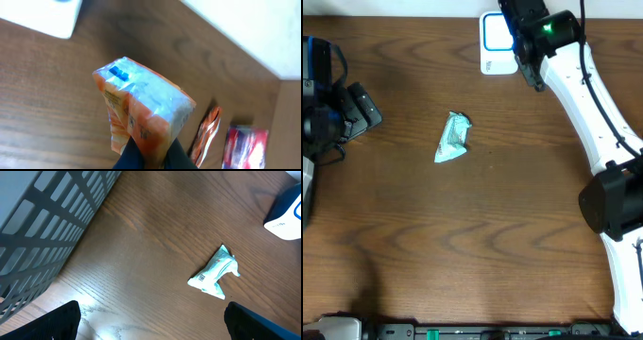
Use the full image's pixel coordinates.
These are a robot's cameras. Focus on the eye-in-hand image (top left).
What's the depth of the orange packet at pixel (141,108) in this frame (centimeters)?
7.0 centimeters.
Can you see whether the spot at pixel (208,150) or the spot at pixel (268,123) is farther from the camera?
The spot at pixel (268,123).
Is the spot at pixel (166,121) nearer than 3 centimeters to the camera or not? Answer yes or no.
No.
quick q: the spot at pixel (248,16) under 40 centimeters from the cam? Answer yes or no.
Yes.
